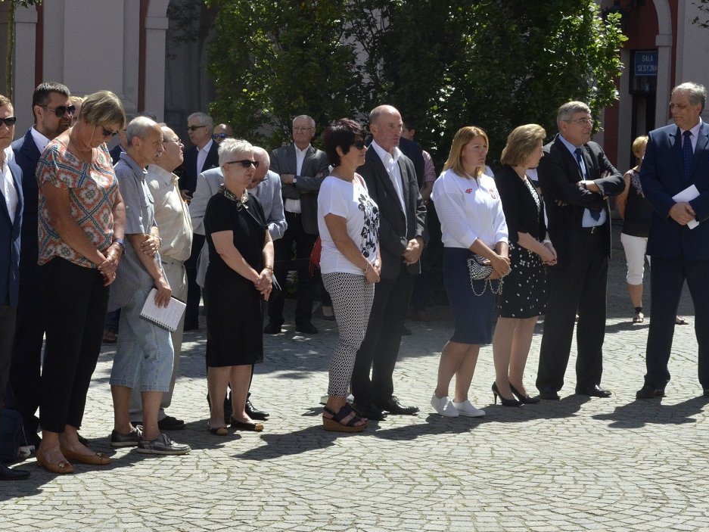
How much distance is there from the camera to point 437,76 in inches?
467

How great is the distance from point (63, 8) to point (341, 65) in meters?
8.83

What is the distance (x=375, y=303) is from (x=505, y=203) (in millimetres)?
1178

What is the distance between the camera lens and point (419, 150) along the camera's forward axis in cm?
1043

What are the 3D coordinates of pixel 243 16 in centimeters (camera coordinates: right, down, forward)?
(-110, -246, 1235)

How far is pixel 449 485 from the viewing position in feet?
19.7

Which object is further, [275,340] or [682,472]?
[275,340]

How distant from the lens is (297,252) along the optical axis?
1141 centimetres

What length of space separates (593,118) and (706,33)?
11.3 m

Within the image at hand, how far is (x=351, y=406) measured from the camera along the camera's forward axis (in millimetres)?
7566

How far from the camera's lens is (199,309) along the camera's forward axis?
40.1 ft

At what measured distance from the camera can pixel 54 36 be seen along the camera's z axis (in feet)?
63.9

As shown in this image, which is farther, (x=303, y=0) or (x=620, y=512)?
(x=303, y=0)

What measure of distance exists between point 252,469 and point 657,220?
3.81 m

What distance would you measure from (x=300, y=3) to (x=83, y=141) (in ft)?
20.5

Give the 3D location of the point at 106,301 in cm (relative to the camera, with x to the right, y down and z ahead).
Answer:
(-126, 18, 634)

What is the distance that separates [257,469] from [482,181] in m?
2.48

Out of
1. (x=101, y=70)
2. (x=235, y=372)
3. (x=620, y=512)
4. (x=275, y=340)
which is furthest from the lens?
(x=101, y=70)

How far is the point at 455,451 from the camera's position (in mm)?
6772

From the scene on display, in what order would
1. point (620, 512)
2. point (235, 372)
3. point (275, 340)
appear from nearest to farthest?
point (620, 512) < point (235, 372) < point (275, 340)

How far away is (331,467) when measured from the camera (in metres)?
6.39

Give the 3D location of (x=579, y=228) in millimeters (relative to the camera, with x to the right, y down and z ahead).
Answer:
(1520, -251, 8457)

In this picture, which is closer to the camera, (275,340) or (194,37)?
(275,340)
